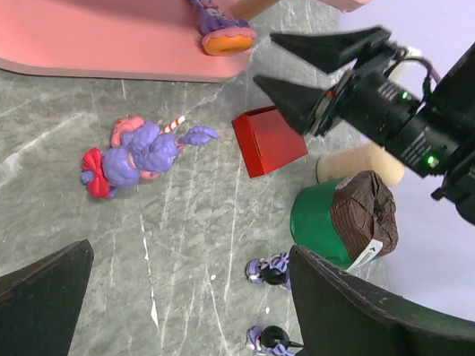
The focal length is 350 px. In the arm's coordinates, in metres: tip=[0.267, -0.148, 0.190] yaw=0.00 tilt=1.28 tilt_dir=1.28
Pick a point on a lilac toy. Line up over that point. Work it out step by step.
Lilac toy: at (148, 150)
Spot straight below the gripper: (39, 275)
Gap right in the image ≈ 0.044 m
Gap up in the image ≈ 0.095 m
Image right, in the arm's axes = (cos(yaw), sin(yaw)) = (cos(0.00), sin(0.00)) = (1.000, 0.000)
Image up, in the arm's axes = (-sin(yaw), cos(yaw)) = (0.000, 1.000)
Move = gap right × image right + gap up × image up = 0.044 × (1.000, 0.000) + 0.095 × (0.000, 1.000) = (0.044, 0.095) m
Goal = tip + move = (0.267, -0.148) + (0.044, 0.095) = (0.311, -0.053) m
Distance to move = √(0.044² + 0.095²) = 0.105 m
Lined up already (within 0.02 m)? 0.105 ≥ 0.02, so no
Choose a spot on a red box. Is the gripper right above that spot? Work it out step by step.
Red box: at (270, 143)
Spot straight below the gripper: (39, 275)
Gap right in the image ≈ 0.264 m
Gap up in the image ≈ 0.193 m
Image right, in the arm's axes = (cos(yaw), sin(yaw)) = (cos(0.00), sin(0.00)) = (1.000, 0.000)
Image up, in the arm's axes = (-sin(yaw), cos(yaw)) = (0.000, 1.000)
Move = gap right × image right + gap up × image up = 0.264 × (1.000, 0.000) + 0.193 × (0.000, 1.000) = (0.264, 0.193) m
Goal = tip + move = (0.267, -0.148) + (0.264, 0.193) = (0.531, 0.045) m
Distance to move = √(0.264² + 0.193²) = 0.327 m
Lined up (within 0.02 m)? 0.327 ≥ 0.02, so no
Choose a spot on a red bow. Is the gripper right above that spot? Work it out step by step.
Red bow: at (99, 187)
Spot straight below the gripper: (39, 275)
Gap right in the image ≈ 0.031 m
Gap up in the image ≈ 0.074 m
Image right, in the arm's axes = (cos(yaw), sin(yaw)) = (cos(0.00), sin(0.00)) = (1.000, 0.000)
Image up, in the arm's axes = (-sin(yaw), cos(yaw)) = (0.000, 1.000)
Move = gap right × image right + gap up × image up = 0.031 × (1.000, 0.000) + 0.074 × (0.000, 1.000) = (0.031, 0.074) m
Goal = tip + move = (0.267, -0.148) + (0.031, 0.074) = (0.298, -0.074) m
Distance to move = √(0.031² + 0.074²) = 0.080 m
Lined up (within 0.02 m)? 0.080 ≥ 0.02, so no
